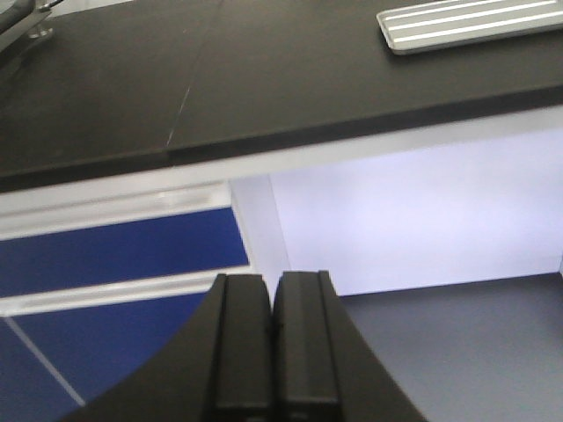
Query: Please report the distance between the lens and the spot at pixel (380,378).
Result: 3 inches
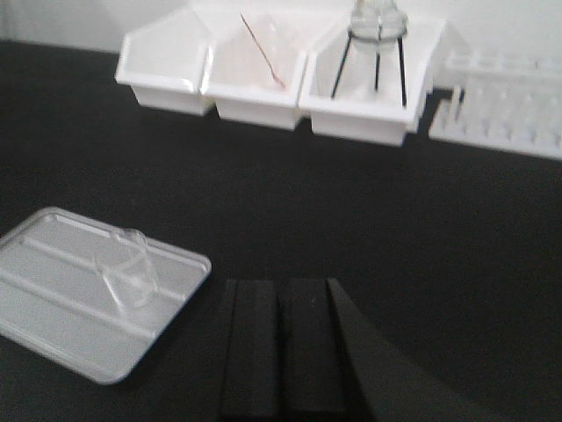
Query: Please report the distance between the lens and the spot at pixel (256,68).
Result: 29 inches
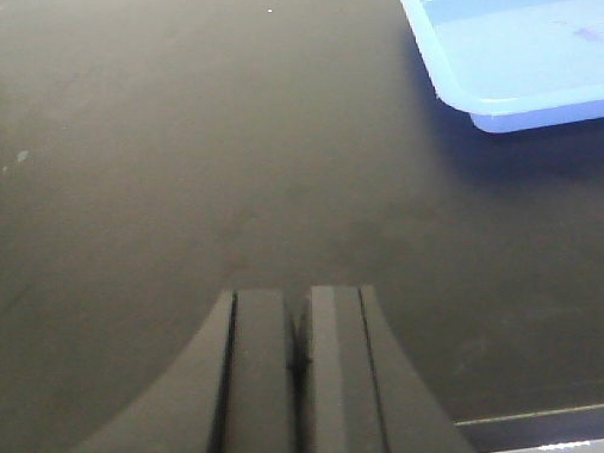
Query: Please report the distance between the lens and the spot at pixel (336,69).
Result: 18 inches
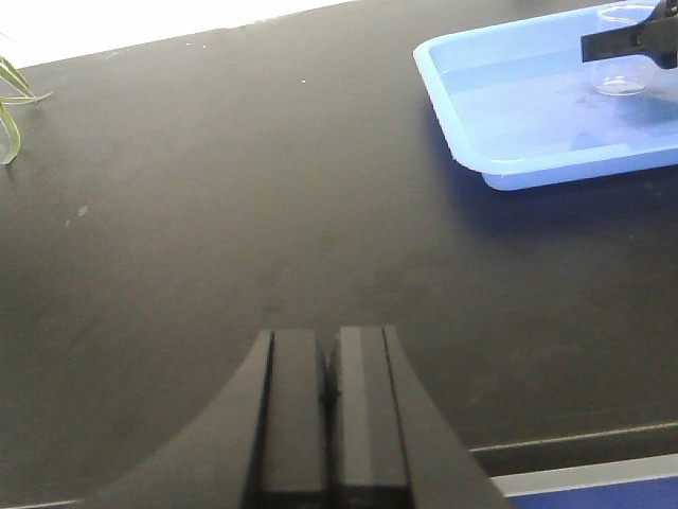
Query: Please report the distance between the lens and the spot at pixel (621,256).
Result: 11 inches
